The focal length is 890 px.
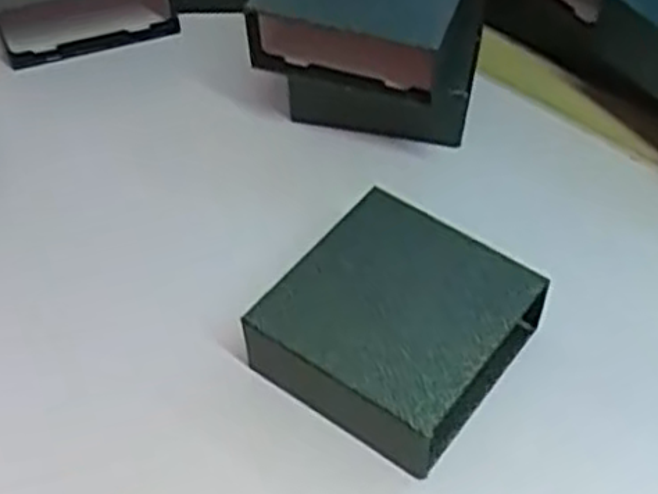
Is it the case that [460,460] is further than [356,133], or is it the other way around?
[356,133]

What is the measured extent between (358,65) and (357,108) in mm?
24

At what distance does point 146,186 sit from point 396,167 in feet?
0.418

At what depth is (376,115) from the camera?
1.478ft

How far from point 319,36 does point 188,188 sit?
0.339ft

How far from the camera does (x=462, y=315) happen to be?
0.340 m

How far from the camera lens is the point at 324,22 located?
0.415 m

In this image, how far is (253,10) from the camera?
1.373 feet

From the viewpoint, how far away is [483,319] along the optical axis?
34.2 centimetres

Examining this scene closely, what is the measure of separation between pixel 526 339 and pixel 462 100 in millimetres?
132

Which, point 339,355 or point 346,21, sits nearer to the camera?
point 339,355

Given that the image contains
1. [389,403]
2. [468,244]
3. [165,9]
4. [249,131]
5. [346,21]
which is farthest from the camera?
[165,9]

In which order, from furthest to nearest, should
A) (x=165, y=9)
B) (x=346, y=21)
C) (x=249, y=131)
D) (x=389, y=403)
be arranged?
1. (x=165, y=9)
2. (x=249, y=131)
3. (x=346, y=21)
4. (x=389, y=403)

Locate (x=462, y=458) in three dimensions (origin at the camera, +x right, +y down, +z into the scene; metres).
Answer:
(0.054, 0.086, 0.350)

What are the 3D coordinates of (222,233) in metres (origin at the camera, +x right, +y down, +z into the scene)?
(-0.055, -0.006, 0.469)

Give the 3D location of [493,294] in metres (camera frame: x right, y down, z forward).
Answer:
(0.065, 0.019, 0.347)

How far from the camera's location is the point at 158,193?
46.2 centimetres

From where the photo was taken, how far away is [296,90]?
17.66 inches

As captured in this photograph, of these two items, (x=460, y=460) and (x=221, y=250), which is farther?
(x=221, y=250)

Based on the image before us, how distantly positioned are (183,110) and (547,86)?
20.2cm

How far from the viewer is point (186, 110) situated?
0.471m

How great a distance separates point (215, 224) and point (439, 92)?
0.134 metres

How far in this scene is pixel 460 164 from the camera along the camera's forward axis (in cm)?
45.7
